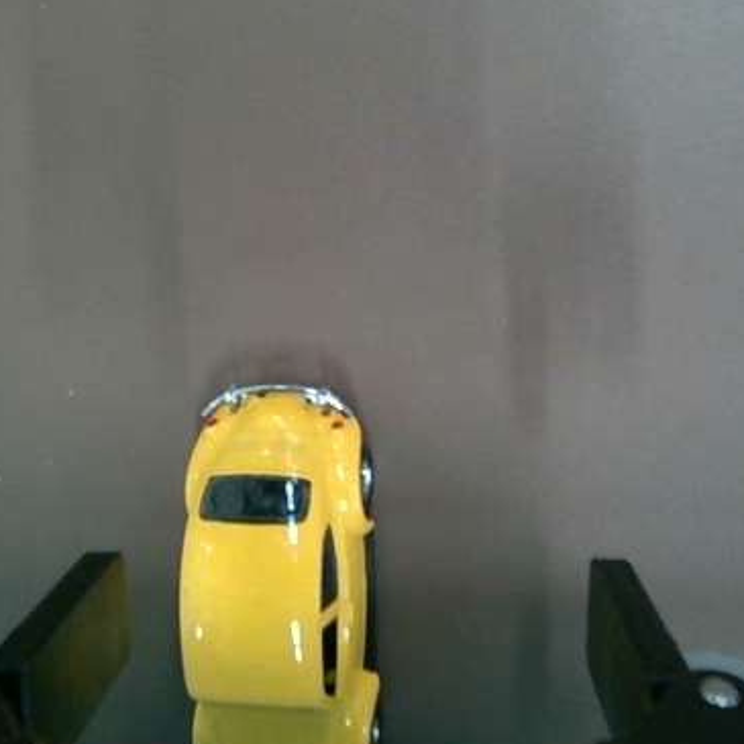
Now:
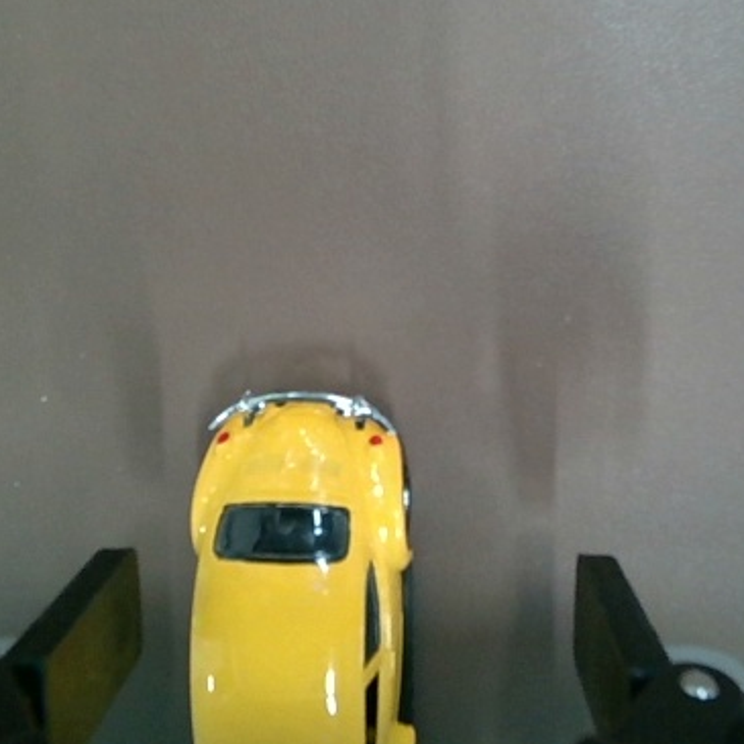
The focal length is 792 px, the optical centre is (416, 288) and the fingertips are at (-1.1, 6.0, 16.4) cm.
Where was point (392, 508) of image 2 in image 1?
[351, 483]
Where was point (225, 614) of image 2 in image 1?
[209, 570]
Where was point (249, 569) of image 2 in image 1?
[229, 529]
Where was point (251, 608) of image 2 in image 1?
[231, 563]
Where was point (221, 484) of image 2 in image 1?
[208, 460]
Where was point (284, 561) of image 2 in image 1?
[257, 522]
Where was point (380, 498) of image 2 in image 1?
[340, 474]
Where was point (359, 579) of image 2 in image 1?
[317, 538]
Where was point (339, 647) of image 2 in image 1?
[301, 597]
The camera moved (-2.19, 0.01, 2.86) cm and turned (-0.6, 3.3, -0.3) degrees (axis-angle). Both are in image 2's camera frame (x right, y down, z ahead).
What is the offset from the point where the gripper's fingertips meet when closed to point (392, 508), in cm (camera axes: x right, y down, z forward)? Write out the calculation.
In image 1: (351, 483)
Lens distortion: small
Without the rotation = (351, 483) rotated by (0.6, -3.3, 0.3) degrees = (304, 475)
Shift in x = 304 - 392 = -88 px
Pixels from centre = 304 - 416 = -112 px
Depth = (focal length * move right - pixels from centre * move ahead) / shift = (792 * (-2.19) - (-112) * 2.86) / (-88) = (-1734.48 - (-320.32)) / (-88) = -1414.16 / (-88) = 16.1 cm
Right of the camera = (x - centre x) * depth / focal length = (392 - 416) * 16.1 / 792 = -0.5 cm
Down from the camera = (y - centre y) * depth / focal length = (508 - 288) * 16.1 / 792 = 4.5 cm
From the fingertips = (right, down, depth) - fingertips = (-0.5, 4.5, 16.1) - (-1.1, 6.0, 16.4) = (0.6, -1.5, -0.3) cm
Between the fingers? maybe
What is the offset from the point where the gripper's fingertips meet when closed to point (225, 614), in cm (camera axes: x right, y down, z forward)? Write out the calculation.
In image 1: (209, 570)
Lens distortion: small
Without the rotation = (209, 570) rotated by (0.6, -3.3, 0.3) degrees = (159, 564)
Shift in x = 159 - 225 = -66 px
Pixels from centre = 159 - 416 = -257 px
Depth = (focal length * move right - pixels from centre * move ahead) / shift = (792 * (-2.19) - (-257) * 2.86) / (-66) = (-1734.48 - (-735.02)) / (-66) = -999.46 / (-66) = 15.1 cm
Right of the camera = (x - centre x) * depth / focal length = (225 - 416) * 15.1 / 792 = -3.6 cm
Down from the camera = (y - centre y) * depth / focal length = (614 - 288) * 15.1 / 792 = 6.2 cm
From the fingertips = (right, down, depth) - fingertips = (-3.6, 6.2, 15.1) - (-1.1, 6.0, 16.4) = (-2.5, 0.2, -1.3) cm
Between the fingers? maybe
